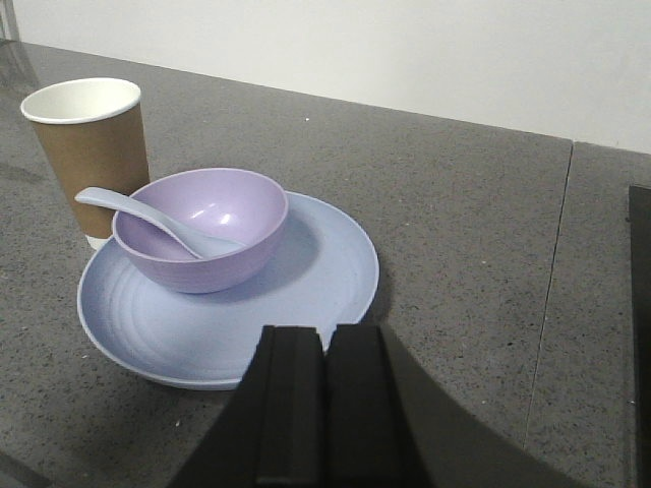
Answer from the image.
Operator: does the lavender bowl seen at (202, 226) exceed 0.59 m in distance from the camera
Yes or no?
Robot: no
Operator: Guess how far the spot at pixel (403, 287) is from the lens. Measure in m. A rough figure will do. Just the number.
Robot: 0.41
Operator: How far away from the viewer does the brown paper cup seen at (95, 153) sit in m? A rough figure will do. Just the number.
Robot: 0.38
